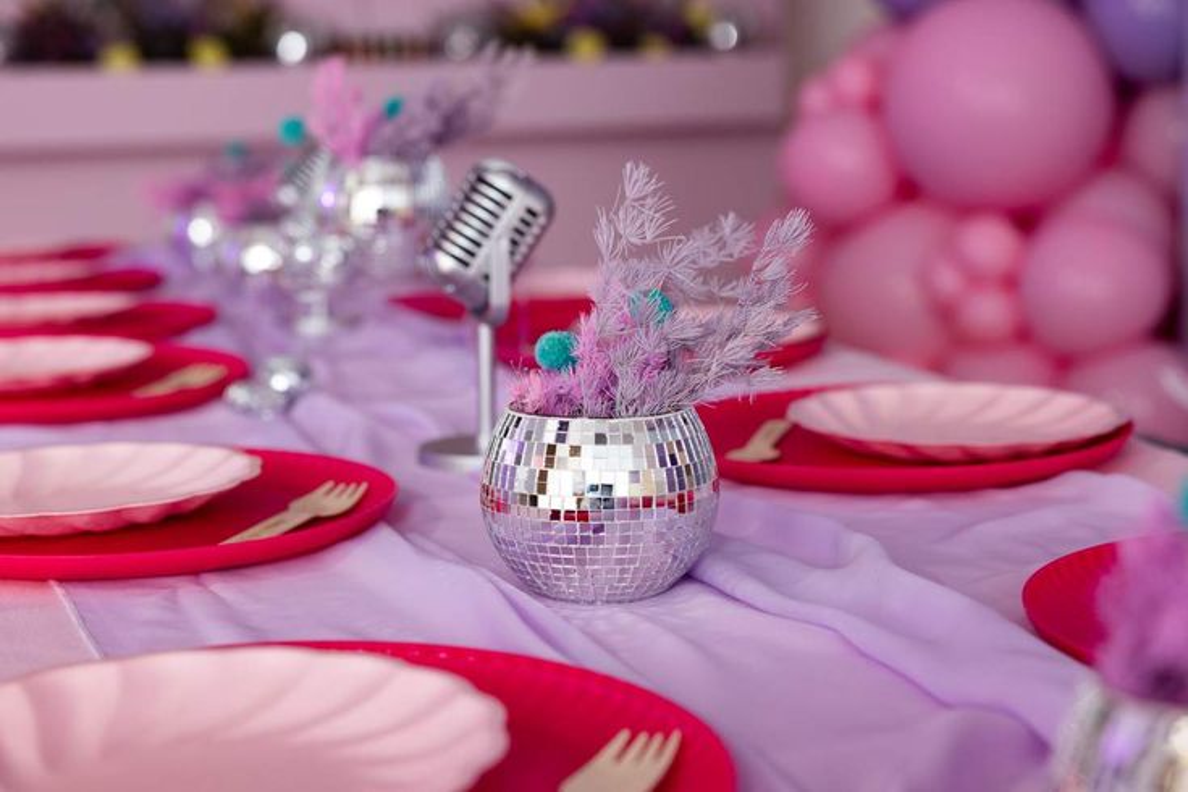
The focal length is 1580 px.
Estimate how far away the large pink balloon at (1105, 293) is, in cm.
279.5
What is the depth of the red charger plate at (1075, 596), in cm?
70.6
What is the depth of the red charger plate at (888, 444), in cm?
99.0
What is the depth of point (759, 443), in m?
1.076
